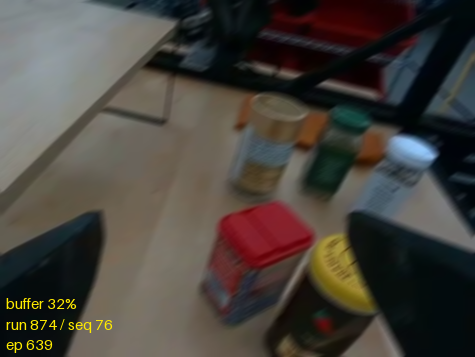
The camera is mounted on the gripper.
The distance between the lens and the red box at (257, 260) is 22.8 cm.
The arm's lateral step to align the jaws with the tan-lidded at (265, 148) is 6.1 cm right.
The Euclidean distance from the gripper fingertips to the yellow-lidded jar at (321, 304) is 12.7 cm.
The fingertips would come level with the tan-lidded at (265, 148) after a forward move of 24.8 cm.
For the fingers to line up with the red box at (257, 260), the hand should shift 3.0 cm right.
